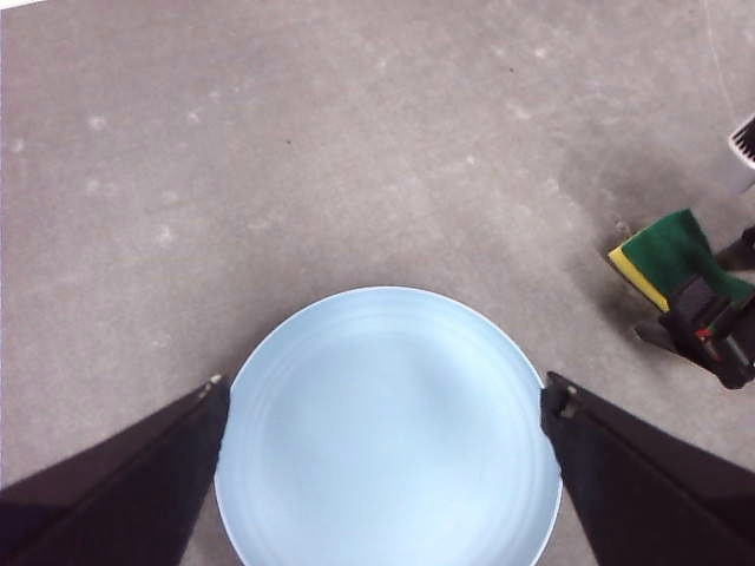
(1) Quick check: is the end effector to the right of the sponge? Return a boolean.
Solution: False
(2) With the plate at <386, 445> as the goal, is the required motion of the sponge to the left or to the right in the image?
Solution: Left.
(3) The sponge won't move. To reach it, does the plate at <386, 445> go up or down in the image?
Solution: Up.
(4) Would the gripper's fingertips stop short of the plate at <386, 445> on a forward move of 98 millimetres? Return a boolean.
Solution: True
